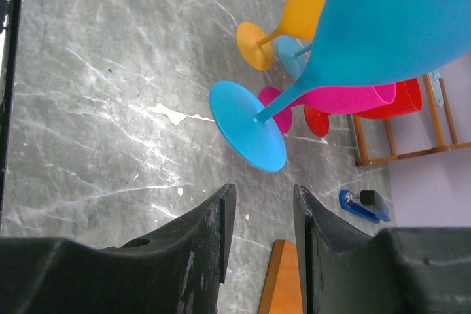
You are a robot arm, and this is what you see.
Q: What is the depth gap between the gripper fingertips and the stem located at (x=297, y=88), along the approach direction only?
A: 6.7 centimetres from the fingertips.
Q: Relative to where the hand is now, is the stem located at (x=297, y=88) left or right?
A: Right.
